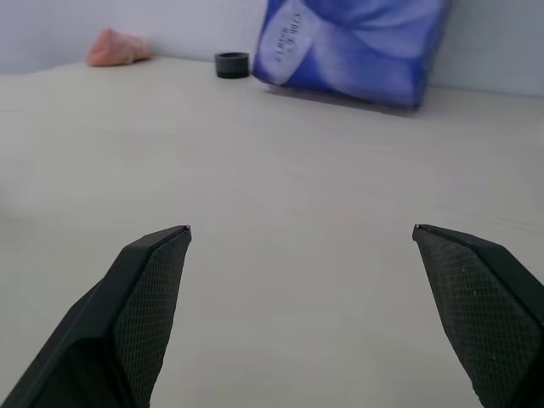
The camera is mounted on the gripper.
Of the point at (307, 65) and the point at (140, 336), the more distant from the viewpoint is the point at (307, 65).
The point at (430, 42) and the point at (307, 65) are 6 inches apart.
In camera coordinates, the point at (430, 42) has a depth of 16 inches.
